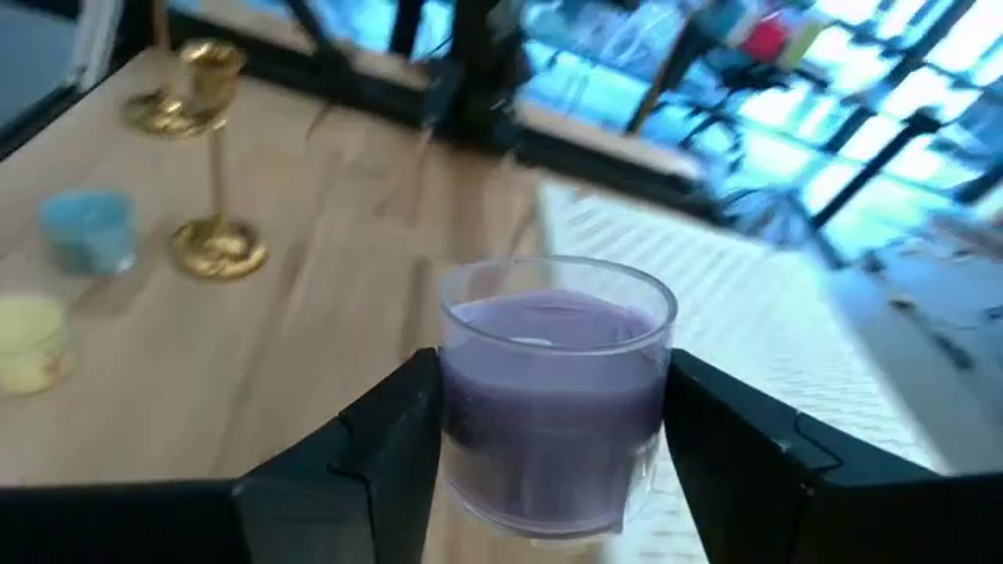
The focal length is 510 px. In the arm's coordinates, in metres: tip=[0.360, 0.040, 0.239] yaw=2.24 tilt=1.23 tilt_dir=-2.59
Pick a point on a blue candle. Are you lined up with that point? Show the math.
Blue candle: at (86, 227)
Spot straight below the gripper: (560, 369)
Error right in the picture ≈ -0.244 m
Error up in the picture ≈ 0.203 m
Picture right, in the arm's axes = (cos(yaw), sin(yaw)) = (cos(2.24), sin(2.24)) = (-0.620, 0.784)
Picture up, in the arm's axes = (-sin(yaw), cos(yaw)) = (-0.784, -0.620)
Move = error right × picture right + error up × picture up = -0.244 × (-0.620, 0.784) + 0.203 × (-0.784, -0.620) = (-0.008, -0.317) m
New position = tip + move = (0.360, 0.040) + (-0.008, -0.317) = (0.352, -0.277) m
Distance to move = √((-0.008)² + (-0.317)²) = 0.317 m
Lined up (within 0.02 m)? 0.317 ≥ 0.02, so no
